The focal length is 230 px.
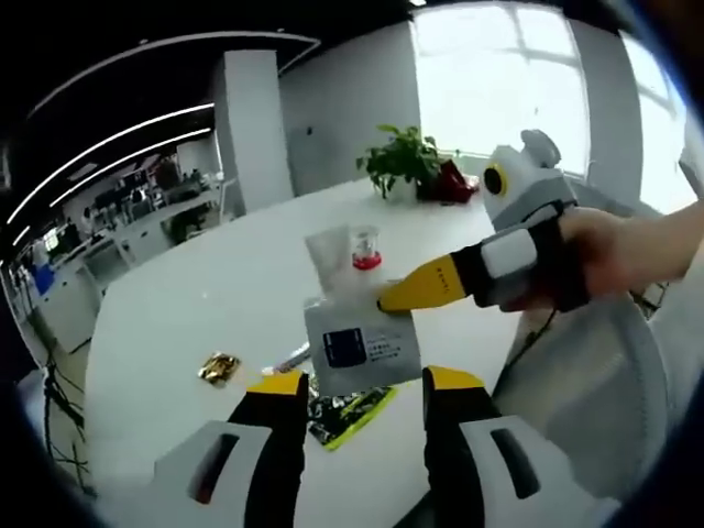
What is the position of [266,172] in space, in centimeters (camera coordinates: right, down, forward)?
(-116.4, -118.0, 267.5)

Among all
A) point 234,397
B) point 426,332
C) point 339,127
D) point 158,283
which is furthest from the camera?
point 339,127

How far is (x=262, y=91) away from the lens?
2158 millimetres

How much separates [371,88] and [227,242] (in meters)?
2.526

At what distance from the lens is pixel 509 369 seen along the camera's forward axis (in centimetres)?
26.1

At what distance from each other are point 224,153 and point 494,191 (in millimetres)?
3224

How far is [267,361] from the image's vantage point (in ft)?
1.066

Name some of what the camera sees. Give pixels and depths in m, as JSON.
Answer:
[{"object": "white pouch", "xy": [361, 344], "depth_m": 0.129}, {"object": "gold packet", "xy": [219, 367], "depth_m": 0.307}, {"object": "green sachet", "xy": [350, 413], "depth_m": 0.246}, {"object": "plant", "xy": [403, 158], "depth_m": 0.873}]

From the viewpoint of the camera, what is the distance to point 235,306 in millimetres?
451

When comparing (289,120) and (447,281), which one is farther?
(289,120)

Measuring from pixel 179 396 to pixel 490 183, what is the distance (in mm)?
493

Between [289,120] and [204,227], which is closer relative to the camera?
[204,227]

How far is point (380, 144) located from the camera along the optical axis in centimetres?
251.0

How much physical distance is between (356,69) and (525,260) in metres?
3.138

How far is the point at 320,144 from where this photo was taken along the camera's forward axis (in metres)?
3.022

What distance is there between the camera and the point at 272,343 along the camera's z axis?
35.9 centimetres

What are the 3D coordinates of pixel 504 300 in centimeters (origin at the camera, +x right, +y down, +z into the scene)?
(9.4, 2.3, 12.6)

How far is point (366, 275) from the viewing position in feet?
1.020
